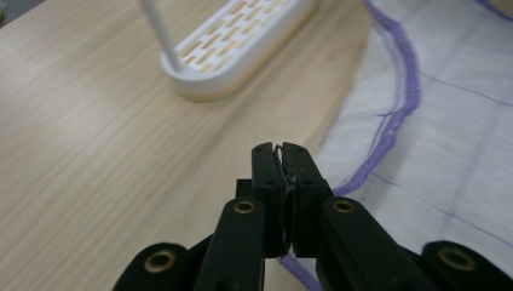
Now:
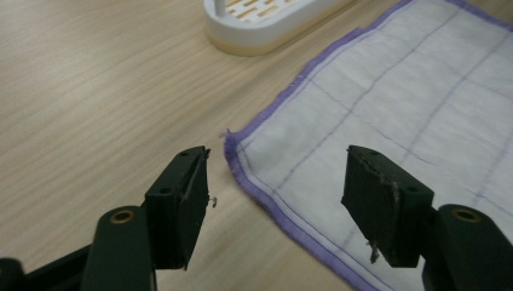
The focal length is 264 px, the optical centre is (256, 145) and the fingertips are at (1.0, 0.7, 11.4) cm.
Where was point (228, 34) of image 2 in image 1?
[190, 87]
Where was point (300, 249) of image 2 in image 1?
out of view
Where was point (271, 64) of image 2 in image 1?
[240, 104]
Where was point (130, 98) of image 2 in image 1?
[113, 171]
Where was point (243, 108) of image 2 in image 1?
[219, 158]
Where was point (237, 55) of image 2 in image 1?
[205, 101]
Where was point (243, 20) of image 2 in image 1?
[204, 64]
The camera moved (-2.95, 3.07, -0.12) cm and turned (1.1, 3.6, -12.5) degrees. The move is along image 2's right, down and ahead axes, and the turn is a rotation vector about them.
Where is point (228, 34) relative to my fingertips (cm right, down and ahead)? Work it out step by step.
Match in image 1: (190, 87)
Lens distortion: small
Without the rotation = (190, 87) rotated by (-1.1, -3.6, 12.5) degrees = (186, 77)
Shift in y = 77 − 34 = 43 px
Pixels from centre = 77 − 145 = -68 px
Depth = (focal length × move down − pixels from centre × move ahead) ÷ shift = (264 × 3.07 − (-68) × (-0.12)) ÷ 43 = (810.48 − 8.16) ÷ 43 = 802.32 ÷ 43 = 18.7 cm
Right of the camera = (x − centre x) × depth ÷ focal length = (228 − 256) × 18.7 ÷ 264 = -2.0 cm
Down from the camera = (y − centre y) × depth ÷ focal length = (34 − 145) × 18.7 ÷ 264 = -7.9 cm
From the fingertips = (right, down, depth) − fingertips = (-2.0, -7.9, 18.7) − (1.0, 0.7, 11.4) = (-3.0, -8.6, 7.3) cm
If I closed now, would that point be between the fingertips? no
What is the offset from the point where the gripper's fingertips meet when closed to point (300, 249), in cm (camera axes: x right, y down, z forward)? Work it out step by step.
Match in image 1: out of view, so can't triangulate
Estimated depth ≈ 13.5 cm
Right of the camera = (x − centre x) × depth ÷ focal length = (300 − 256) × 13.5 ÷ 264 = 2.2 cm
Down from the camera = (y − centre y) × depth ÷ focal length = (249 − 145) × 13.5 ÷ 264 = 5.3 cm
From the fingertips = (right, down, depth) − fingertips = (2.2, 5.3, 13.5) − (1.0, 0.7, 11.4) = (1.2, 4.6, 2.1) cm
If I closed now, would that point be between the fingertips? no
